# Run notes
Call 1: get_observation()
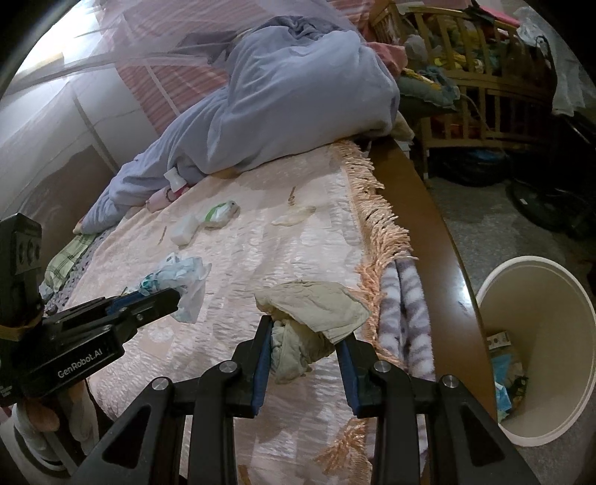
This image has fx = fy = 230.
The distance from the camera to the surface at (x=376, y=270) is 0.182 m.
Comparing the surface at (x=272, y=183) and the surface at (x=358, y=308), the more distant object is the surface at (x=272, y=183).
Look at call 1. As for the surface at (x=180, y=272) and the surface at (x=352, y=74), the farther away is the surface at (x=352, y=74).
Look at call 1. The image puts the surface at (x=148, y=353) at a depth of 0.250 m.
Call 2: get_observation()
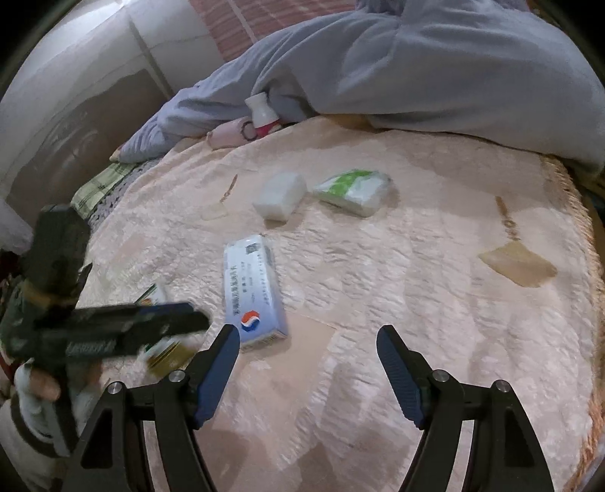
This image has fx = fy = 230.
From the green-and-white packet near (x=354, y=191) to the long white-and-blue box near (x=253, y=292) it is 0.133 m.
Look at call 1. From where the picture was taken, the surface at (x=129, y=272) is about 0.461 m away.
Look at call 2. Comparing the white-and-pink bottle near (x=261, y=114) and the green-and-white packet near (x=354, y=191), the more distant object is the white-and-pink bottle.
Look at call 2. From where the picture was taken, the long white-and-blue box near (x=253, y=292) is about 0.192 m away.
